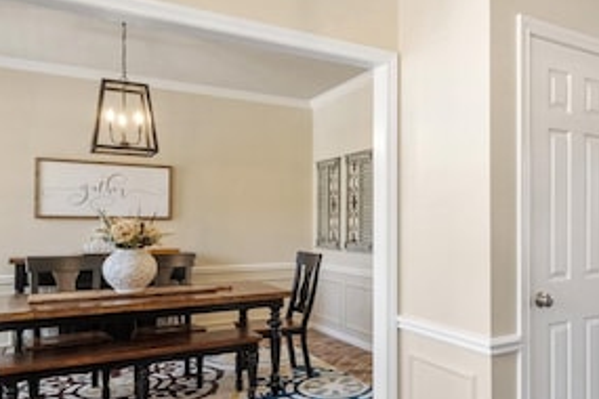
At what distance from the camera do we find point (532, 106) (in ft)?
7.55

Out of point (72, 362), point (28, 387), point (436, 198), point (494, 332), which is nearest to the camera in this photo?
point (494, 332)

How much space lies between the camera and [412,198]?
2.75 metres

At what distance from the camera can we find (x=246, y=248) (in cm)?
682

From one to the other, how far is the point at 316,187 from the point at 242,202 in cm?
90

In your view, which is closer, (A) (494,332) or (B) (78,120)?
(A) (494,332)

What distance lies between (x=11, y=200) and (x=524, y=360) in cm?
527

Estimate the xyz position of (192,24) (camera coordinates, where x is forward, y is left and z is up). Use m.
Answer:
(2.59, 0.42, 0.75)

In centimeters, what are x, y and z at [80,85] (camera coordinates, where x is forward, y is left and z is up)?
(628, 204, 113)

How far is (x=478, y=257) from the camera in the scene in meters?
2.26

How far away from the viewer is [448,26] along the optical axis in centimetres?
250

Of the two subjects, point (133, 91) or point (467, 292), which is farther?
point (133, 91)

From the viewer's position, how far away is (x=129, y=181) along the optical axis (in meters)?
6.37

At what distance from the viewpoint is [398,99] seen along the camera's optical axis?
2861mm

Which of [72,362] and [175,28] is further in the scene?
[72,362]

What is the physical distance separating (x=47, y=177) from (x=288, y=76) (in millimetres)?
2517

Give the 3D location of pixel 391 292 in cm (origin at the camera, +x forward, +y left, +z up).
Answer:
(283, -50, -50)

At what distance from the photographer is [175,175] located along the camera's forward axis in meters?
6.54

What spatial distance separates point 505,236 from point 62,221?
5038 mm

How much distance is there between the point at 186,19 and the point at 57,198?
408cm

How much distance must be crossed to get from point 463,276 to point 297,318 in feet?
13.5

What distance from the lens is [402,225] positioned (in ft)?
9.30

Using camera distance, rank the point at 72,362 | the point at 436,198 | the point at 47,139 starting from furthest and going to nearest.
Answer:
1. the point at 47,139
2. the point at 72,362
3. the point at 436,198
